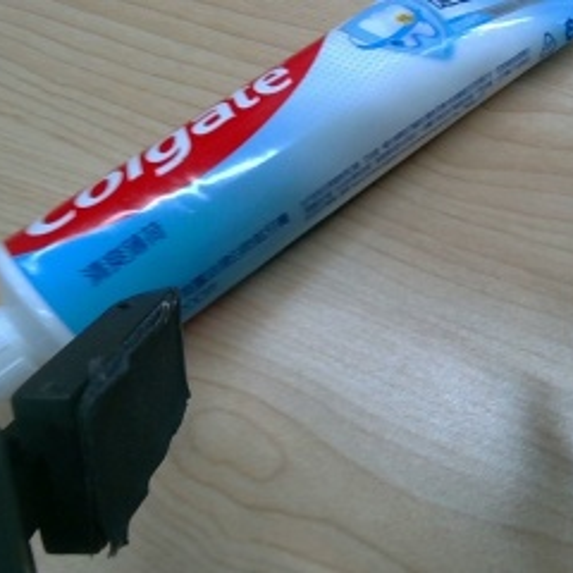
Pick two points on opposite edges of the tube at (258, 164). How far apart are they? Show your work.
Actual size: about 3.7 cm
Opposite edges: (219, 103), (304, 233)
Apparent size = sqrt((304 - 219)^2 + (233 - 103)^2) = 155 px
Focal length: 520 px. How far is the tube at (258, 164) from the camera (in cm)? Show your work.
Depth = focal length * actual size / apparent size = 520 * 3.7 / 155 = 12.4 cm
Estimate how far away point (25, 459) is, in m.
0.061
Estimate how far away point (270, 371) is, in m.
0.129
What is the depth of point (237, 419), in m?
0.124
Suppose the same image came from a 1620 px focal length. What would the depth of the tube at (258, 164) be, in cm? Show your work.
Depth = focal length * actual size / apparent size = 1620 * 3.7 / 155 = 38.7 cm
